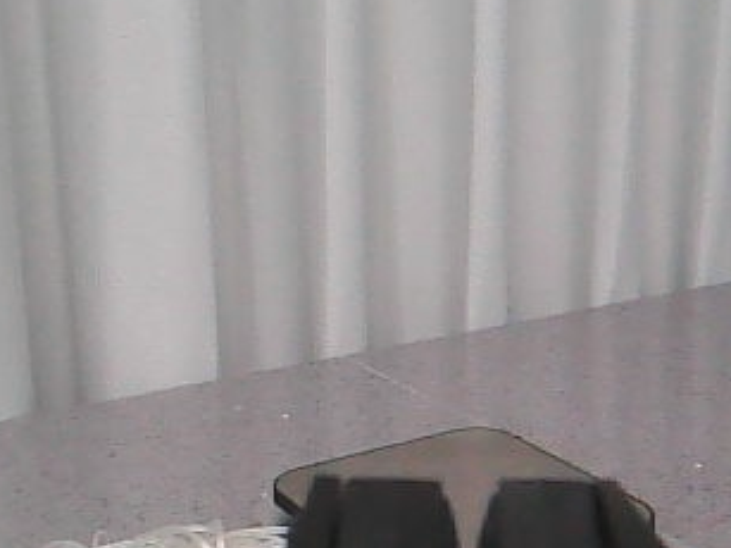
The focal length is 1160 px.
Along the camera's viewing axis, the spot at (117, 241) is 804 mm out.
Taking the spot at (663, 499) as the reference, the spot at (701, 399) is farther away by 155 mm.
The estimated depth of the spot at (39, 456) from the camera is 701 mm.
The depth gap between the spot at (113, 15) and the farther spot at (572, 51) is 206 mm.
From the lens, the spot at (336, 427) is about 735 mm away.
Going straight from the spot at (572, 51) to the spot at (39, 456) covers 543 mm.
